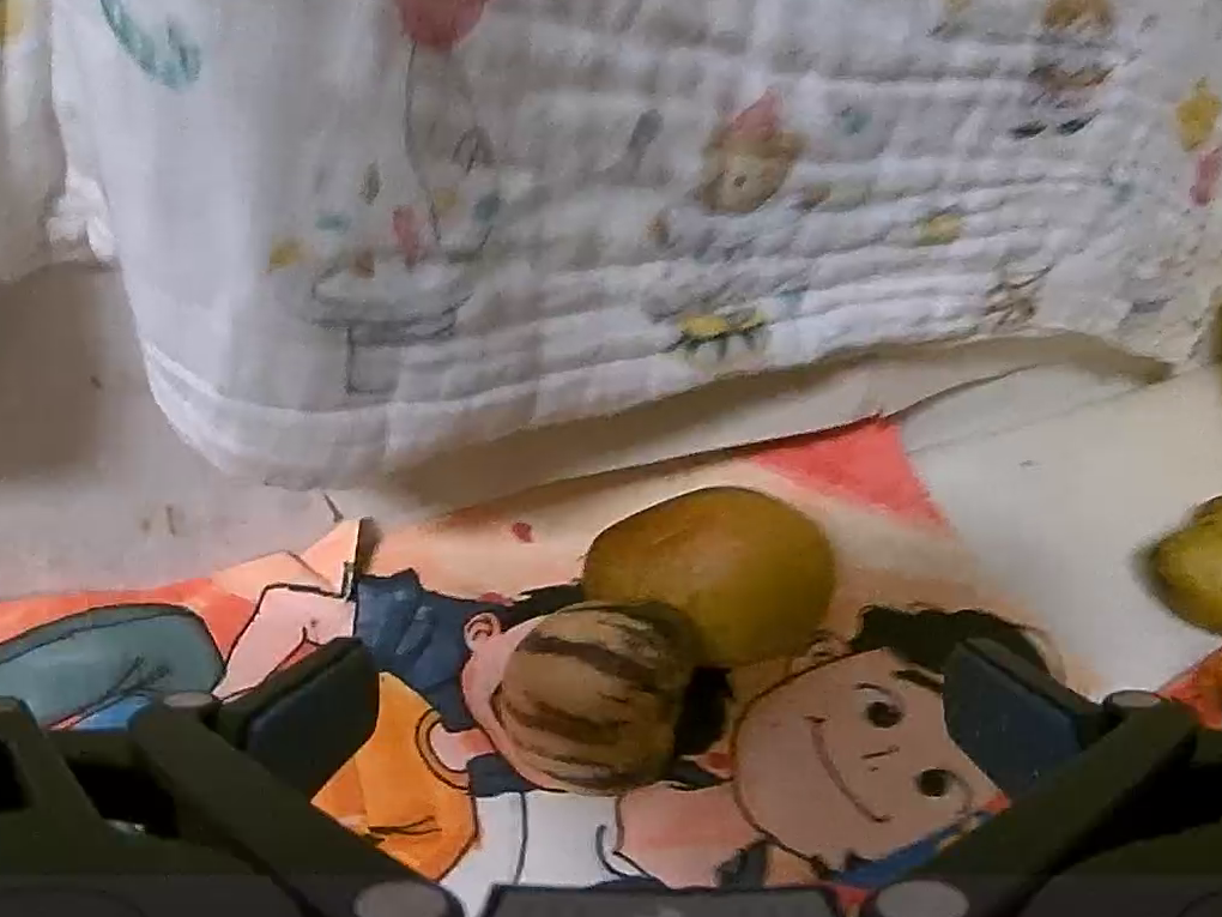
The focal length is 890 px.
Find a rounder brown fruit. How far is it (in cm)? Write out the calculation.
Pixel: (712, 572)
Edge pixels: (625, 517), (823, 623)
Size in pixels = √((823 − 625)² + (623 − 517)²) = 225 px
Real size ≈ 6.6 cm
Depth = focal length × real size ÷ size in pixels = 890 × 6.6 ÷ 225 = 26.1 cm
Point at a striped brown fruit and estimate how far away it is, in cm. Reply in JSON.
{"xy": [599, 698], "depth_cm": 20.2}
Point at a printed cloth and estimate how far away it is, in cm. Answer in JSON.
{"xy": [593, 20], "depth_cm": 17.0}
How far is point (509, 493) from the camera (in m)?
0.272
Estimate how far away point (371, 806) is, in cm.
21.1
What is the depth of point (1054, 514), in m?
0.335
